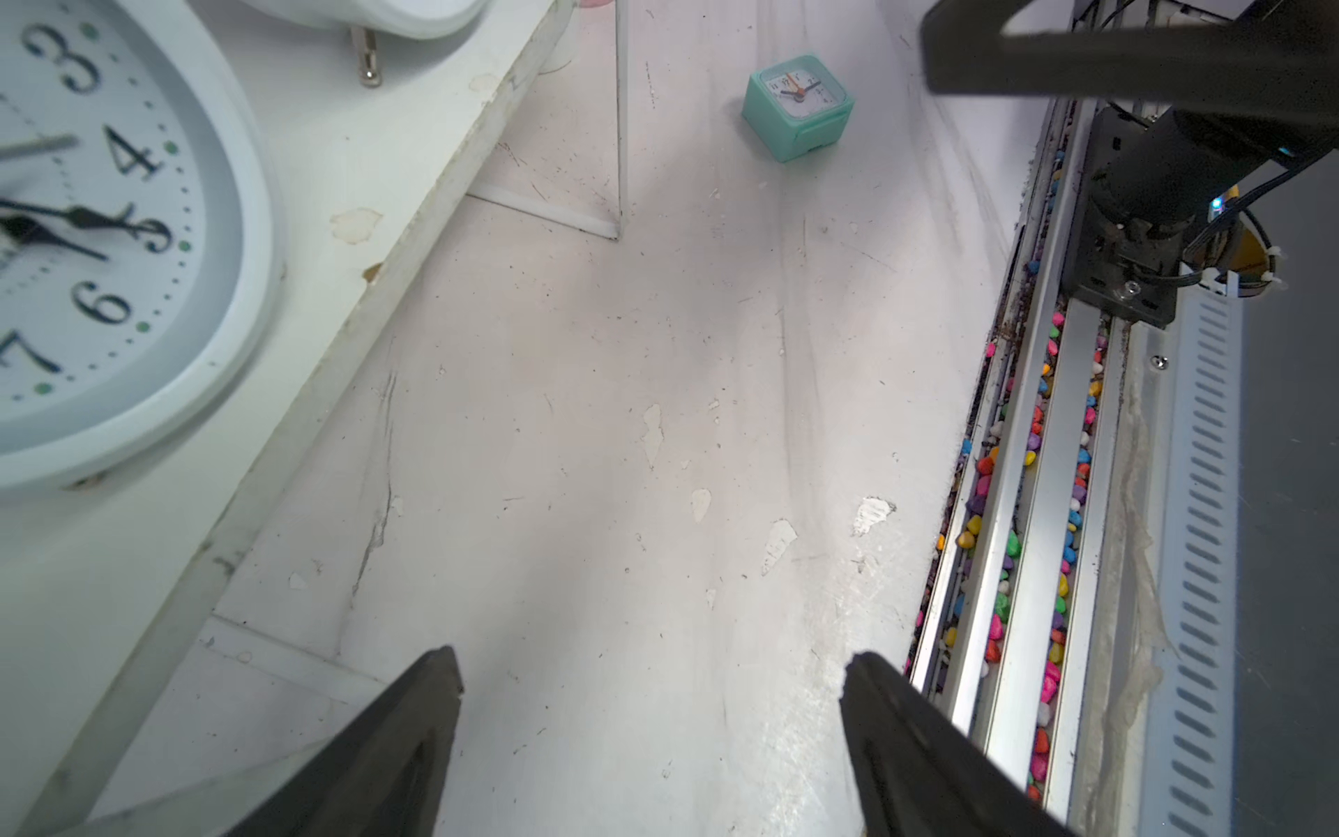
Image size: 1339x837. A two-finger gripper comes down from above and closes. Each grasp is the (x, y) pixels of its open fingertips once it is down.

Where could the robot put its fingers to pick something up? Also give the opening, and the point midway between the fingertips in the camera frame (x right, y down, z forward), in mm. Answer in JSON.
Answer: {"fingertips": [[739, 100], [845, 141]], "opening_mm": 90, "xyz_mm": [105, -218, 374]}

